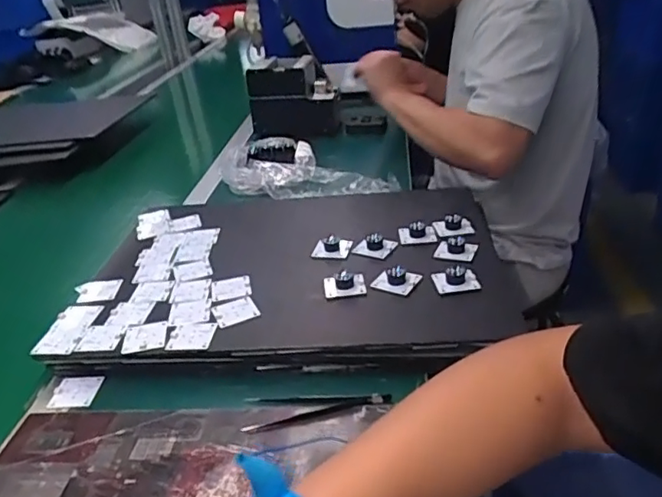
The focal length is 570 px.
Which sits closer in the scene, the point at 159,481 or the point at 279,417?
the point at 159,481

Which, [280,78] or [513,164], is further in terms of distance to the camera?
[280,78]

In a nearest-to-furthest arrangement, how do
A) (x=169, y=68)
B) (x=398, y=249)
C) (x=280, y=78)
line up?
(x=398, y=249) < (x=280, y=78) < (x=169, y=68)

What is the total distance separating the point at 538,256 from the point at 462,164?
11.64 inches

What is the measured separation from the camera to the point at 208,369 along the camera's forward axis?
578mm

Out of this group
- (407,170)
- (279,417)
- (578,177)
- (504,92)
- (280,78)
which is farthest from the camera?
(407,170)

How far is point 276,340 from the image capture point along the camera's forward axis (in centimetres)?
55.7

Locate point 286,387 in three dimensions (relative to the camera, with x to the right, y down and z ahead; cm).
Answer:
(-4.3, 13.3, 54.8)

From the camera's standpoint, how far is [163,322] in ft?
1.978

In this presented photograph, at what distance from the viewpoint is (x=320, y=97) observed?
124.1 centimetres

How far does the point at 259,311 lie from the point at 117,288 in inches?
7.55

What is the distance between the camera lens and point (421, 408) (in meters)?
0.354

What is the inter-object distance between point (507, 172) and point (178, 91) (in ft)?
5.779

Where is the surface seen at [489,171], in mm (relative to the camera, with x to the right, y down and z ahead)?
(243, -118, 877)

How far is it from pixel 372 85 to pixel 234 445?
2.384 feet

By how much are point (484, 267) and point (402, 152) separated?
439 millimetres

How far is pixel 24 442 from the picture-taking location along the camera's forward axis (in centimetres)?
52.3

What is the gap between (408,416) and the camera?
35.3cm

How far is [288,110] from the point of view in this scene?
125.8cm

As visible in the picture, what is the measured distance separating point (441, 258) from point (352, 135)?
0.652 m

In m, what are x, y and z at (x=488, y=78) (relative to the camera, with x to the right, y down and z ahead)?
(0.240, -0.259, 0.874)

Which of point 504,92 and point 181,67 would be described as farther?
point 181,67

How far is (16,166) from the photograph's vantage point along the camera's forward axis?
1.140 metres
